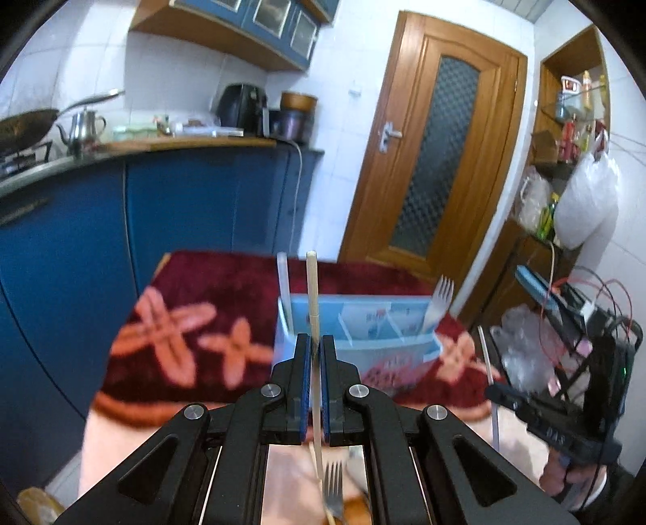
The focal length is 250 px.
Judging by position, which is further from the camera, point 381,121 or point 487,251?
point 487,251

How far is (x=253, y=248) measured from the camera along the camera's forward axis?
1.182 metres

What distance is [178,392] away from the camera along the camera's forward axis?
215 millimetres

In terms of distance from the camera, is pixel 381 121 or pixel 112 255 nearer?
pixel 112 255

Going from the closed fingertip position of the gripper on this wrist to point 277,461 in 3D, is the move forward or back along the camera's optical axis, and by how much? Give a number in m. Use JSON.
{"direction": "forward", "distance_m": 0.050}

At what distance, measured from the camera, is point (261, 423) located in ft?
0.206

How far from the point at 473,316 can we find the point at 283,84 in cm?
190.7

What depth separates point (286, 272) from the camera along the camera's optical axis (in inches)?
8.31

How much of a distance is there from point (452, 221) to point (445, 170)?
1.009 ft

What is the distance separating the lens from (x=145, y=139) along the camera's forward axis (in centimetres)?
52.7

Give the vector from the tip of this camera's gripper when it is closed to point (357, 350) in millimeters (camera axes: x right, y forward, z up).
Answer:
(33, 67, -26)

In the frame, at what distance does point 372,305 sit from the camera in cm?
26.4

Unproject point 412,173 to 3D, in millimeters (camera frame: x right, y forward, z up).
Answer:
(533, 1254, 584)

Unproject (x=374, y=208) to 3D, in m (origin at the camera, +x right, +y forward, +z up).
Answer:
(0.336, 1.403, 0.401)

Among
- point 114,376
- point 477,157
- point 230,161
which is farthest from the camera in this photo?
point 477,157

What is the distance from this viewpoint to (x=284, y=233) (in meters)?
1.450

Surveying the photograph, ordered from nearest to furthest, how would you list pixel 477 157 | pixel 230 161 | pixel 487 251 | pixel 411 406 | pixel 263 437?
1. pixel 263 437
2. pixel 411 406
3. pixel 230 161
4. pixel 477 157
5. pixel 487 251

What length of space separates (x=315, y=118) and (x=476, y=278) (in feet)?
4.694

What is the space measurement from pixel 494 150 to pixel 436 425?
1.594 metres

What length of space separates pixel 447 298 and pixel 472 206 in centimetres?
131.2

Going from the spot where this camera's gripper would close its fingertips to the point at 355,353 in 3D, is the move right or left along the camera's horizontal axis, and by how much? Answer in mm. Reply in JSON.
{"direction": "right", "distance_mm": 31}

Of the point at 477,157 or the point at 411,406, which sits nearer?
the point at 411,406

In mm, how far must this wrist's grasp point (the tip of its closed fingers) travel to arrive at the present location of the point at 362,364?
101

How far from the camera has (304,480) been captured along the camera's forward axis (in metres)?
0.169

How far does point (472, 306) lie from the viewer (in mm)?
1305

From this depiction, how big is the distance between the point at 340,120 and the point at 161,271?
4.587 ft

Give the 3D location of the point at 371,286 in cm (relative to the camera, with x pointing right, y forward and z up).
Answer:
(10.8, 49.4, -2.0)
